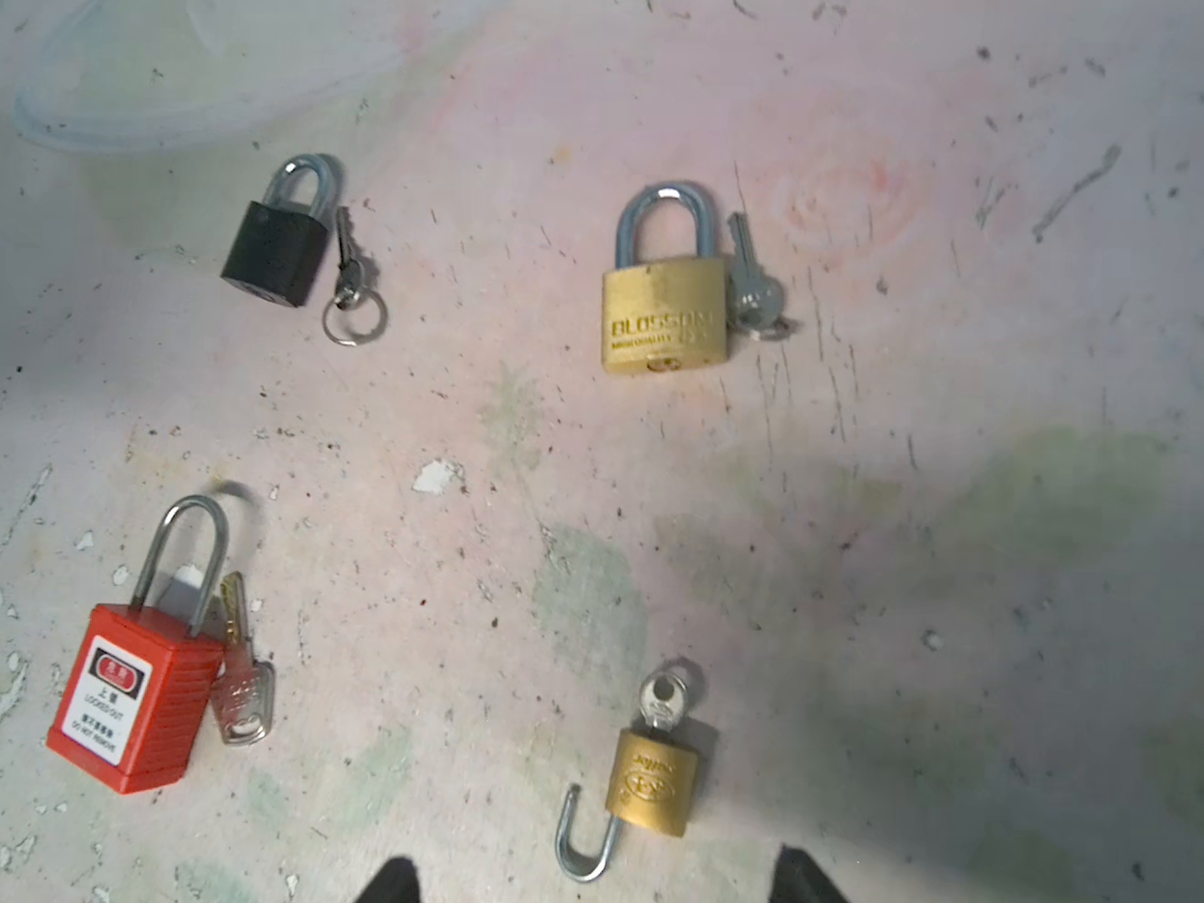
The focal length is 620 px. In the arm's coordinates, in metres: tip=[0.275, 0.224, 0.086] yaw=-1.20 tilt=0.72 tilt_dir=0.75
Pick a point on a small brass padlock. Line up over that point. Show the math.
Small brass padlock: pixel (653, 780)
Going straight down, the gripper lands at: (661, 801)
Gap right in the image ≈ -0.002 m
Gap up in the image ≈ 0.005 m
Image right, in the arm's axes = (cos(yaw), sin(yaw)) = (cos(-1.20), sin(-1.20)) = (0.362, -0.932)
Image up, in the arm's axes = (-sin(yaw), cos(yaw)) = (0.932, 0.362)
Move = gap right × image right + gap up × image up = -0.002 × (0.362, -0.932) + 0.005 × (0.932, 0.362) = (0.004, 0.004) m
Goal = tip + move = (0.275, 0.224) + (0.004, 0.004) = (0.279, 0.228) m
Length of the move = √(0.004² + 0.004²) = 0.006 m
Lined up to begin with (within 0.02 m)? 0.006 < 0.02, so yes
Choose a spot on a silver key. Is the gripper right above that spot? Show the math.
Silver key: pixel (665, 697)
Going straight down, the gripper lands at: (661, 801)
Gap right in the image ≈ 0.001 m
Gap up in the image ≈ 0.023 m
Image right, in the arm's axes = (cos(yaw), sin(yaw)) = (cos(-1.20), sin(-1.20)) = (0.362, -0.932)
Image up, in the arm's axes = (-sin(yaw), cos(yaw)) = (0.932, 0.362)
Move = gap right × image right + gap up × image up = 0.001 × (0.362, -0.932) + 0.023 × (0.932, 0.362) = (0.022, 0.007) m
Goal = tip + move = (0.275, 0.224) + (0.022, 0.007) = (0.297, 0.231) m
Length of the move = √(0.022² + 0.007²) = 0.023 m
Lined up (within 0.02 m)? 0.023 ≥ 0.02, so no
